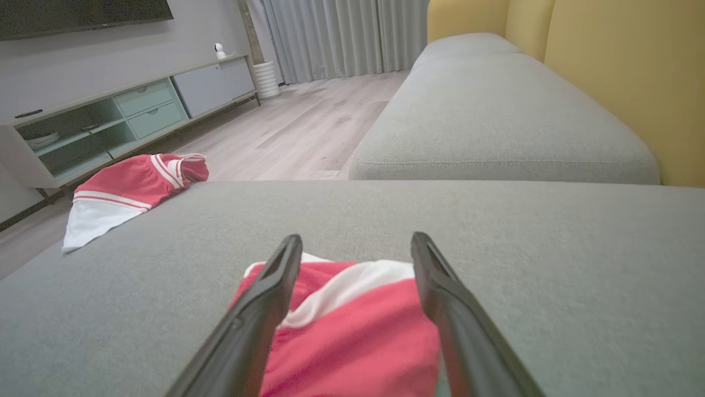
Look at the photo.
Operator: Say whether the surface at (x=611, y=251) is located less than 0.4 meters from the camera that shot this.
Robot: Yes
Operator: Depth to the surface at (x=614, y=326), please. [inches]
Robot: It's roughly 6.8 inches from the lens.
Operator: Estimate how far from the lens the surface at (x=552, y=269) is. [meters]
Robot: Close to 0.216 meters.
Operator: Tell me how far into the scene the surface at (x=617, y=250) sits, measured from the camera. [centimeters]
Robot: Approximately 22.3 centimeters.
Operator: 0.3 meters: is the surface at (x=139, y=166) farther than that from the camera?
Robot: Yes
